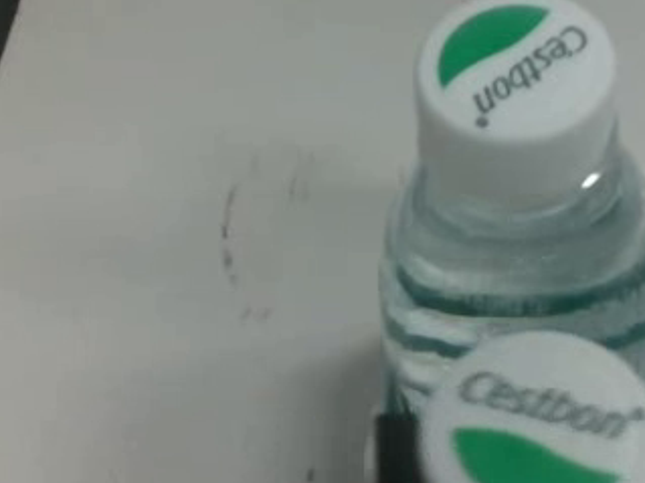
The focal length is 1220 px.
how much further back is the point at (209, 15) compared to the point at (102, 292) 0.064 m.
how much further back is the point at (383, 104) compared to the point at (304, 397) 0.059 m.
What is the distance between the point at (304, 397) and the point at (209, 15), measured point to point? 0.173 m.
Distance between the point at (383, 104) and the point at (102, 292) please 0.119 m.
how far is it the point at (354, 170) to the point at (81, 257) 0.099 m.
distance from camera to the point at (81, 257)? 0.425 m.
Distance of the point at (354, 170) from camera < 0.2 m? No.
